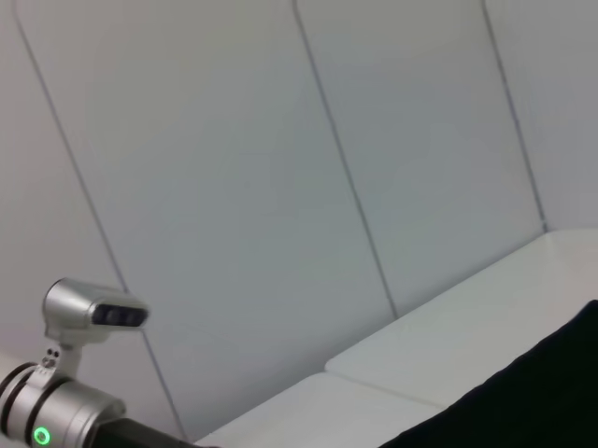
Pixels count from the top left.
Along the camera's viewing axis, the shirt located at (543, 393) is 58.8cm out.
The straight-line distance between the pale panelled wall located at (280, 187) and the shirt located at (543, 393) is 47.4cm.
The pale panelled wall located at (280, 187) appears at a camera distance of 88.8cm.
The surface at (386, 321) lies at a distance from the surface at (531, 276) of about 24.8cm.
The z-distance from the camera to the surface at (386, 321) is 97.5cm.
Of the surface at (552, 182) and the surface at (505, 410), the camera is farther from the surface at (552, 182).
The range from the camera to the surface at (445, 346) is 78.8cm.
